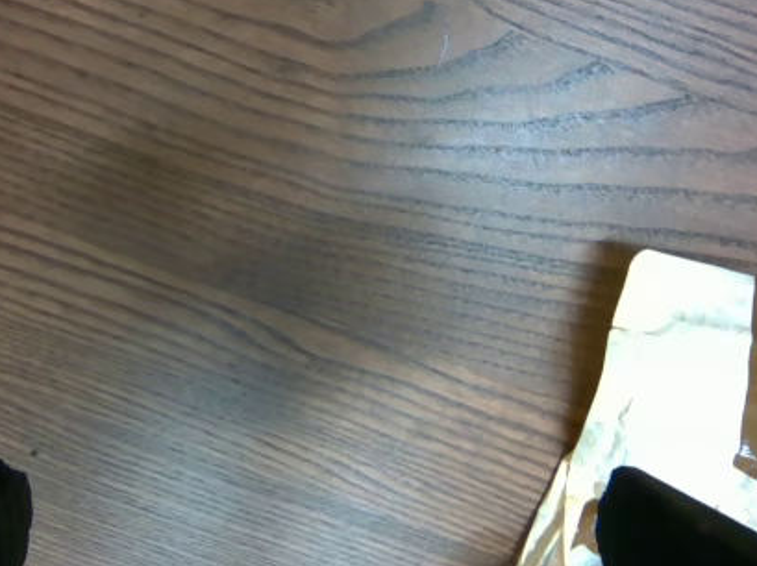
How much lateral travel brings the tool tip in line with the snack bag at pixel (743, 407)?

Laterally, the snack bag lies away from the gripper tips by 159mm right.

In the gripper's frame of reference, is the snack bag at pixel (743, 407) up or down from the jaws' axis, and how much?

The gripper's vertical error to the snack bag at pixel (743, 407), expressed in its own frame, is 64mm down.

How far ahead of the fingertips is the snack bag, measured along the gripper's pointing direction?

The approach-axis offset between the TCP and the snack bag is 103mm.

